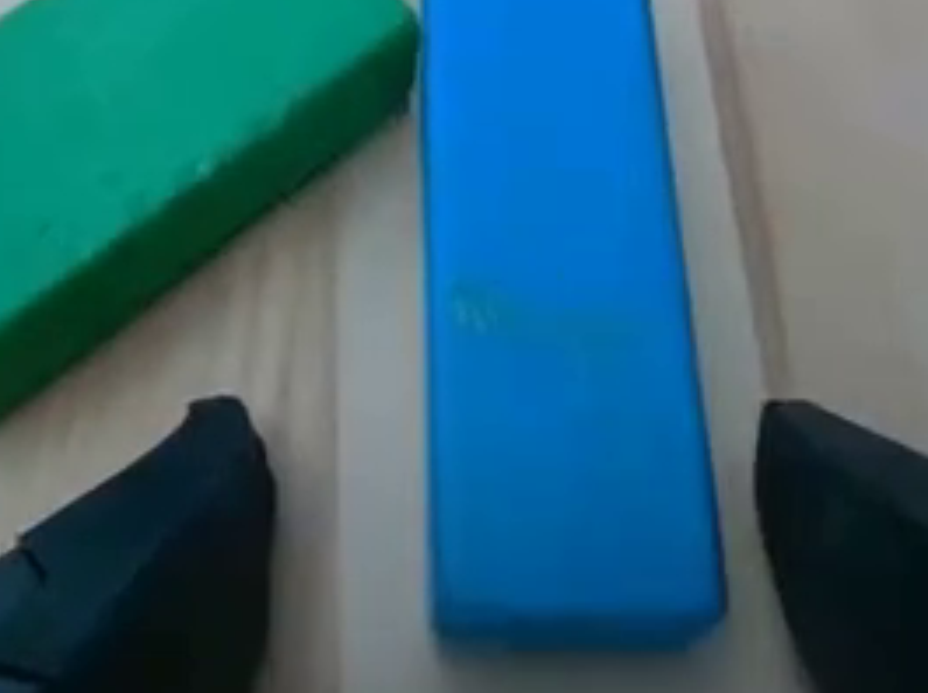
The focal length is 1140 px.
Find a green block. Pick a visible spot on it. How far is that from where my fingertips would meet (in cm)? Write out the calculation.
Where the fingertips would meet: at (512, 461), depth ~ 11.0 cm
Green block: at (99, 131), depth ~ 10.1 cm
Forward = object depth - fingertip depth = 10.1 - 11.0 = -0.9 cm
Right of the fingertips ~ -3.7 cm
Down from the fingertips ~ -3.1 cm
Total distance = sqrt(forward**2 + right**2 + down**2) = sqrt((-0.9)**2 + (-3.7)**2 + (-3.1)**2) = 4.9 cm
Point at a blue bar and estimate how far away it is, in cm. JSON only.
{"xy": [569, 271], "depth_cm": 9.7}
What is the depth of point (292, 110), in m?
0.104
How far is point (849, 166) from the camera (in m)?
0.120
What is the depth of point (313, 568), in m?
0.100
